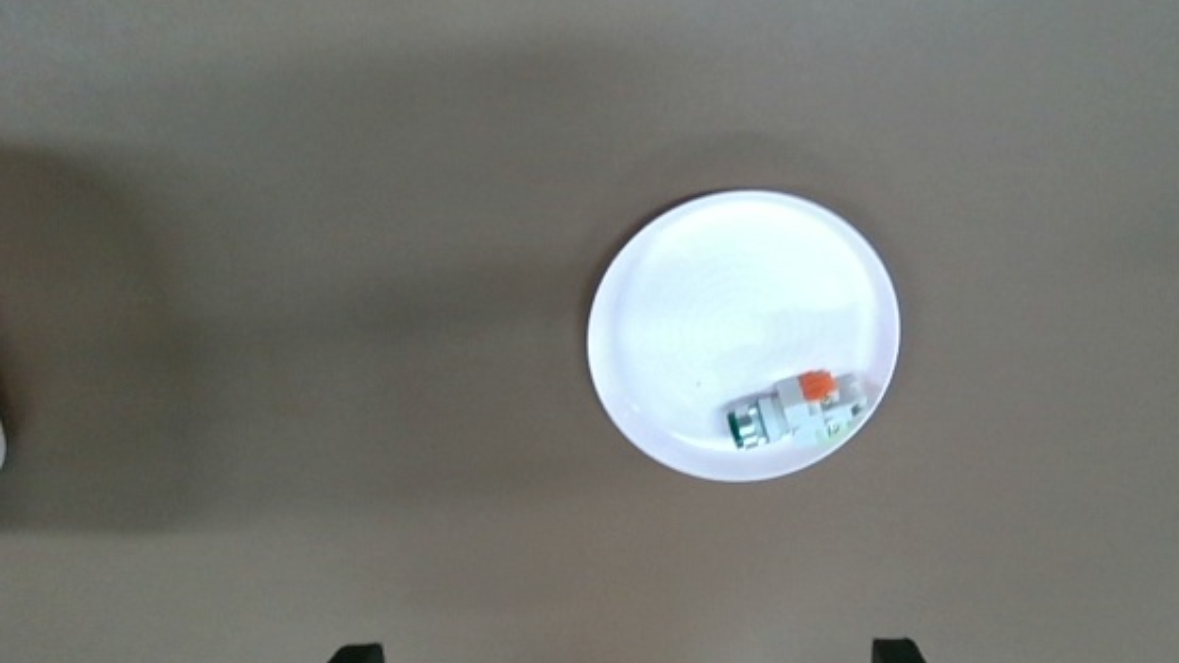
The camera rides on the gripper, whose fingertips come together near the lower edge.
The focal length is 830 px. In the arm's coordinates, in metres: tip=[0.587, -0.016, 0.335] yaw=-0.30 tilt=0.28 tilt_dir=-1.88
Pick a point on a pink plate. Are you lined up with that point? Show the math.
Pink plate: pixel (714, 300)
Spot straight below the gripper: (659, 236)
Offset right in the picture ≈ 0.032 m
Offset up in the picture ≈ -0.039 m
Picture right, in the arm's axes = (cos(yaw), sin(yaw)) = (cos(-0.30), sin(-0.30)) = (0.955, -0.296)
Picture up, in the arm's axes = (-sin(yaw), cos(yaw)) = (0.296, 0.955)
Move = offset right × picture right + offset up × picture up = 0.032 × (0.955, -0.296) + (-0.039) × (0.296, 0.955) = (0.019, -0.047) m
New position = tip + move = (0.587, -0.016) + (0.019, -0.047) = (0.606, -0.063) m
Distance to move = √(0.019² + (-0.047)²) = 0.051 m
Lined up (within 0.02 m)? 0.051 ≥ 0.02, so no
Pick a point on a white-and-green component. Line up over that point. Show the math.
White-and-green component: pixel (793, 413)
Spot straight below the gripper: (659, 236)
Offset right in the picture ≈ 0.077 m
Offset up in the picture ≈ -0.102 m
Picture right, in the arm's axes = (cos(yaw), sin(yaw)) = (cos(-0.30), sin(-0.30)) = (0.955, -0.296)
Picture up, in the arm's axes = (-sin(yaw), cos(yaw)) = (0.296, 0.955)
Move = offset right × picture right + offset up × picture up = 0.077 × (0.955, -0.296) + (-0.102) × (0.296, 0.955) = (0.043, -0.120) m
New position = tip + move = (0.587, -0.016) + (0.043, -0.120) = (0.630, -0.136) m
Distance to move = √(0.043² + (-0.120)²) = 0.127 m
Already lined up (within 0.02 m)? 0.127 ≥ 0.02, so no
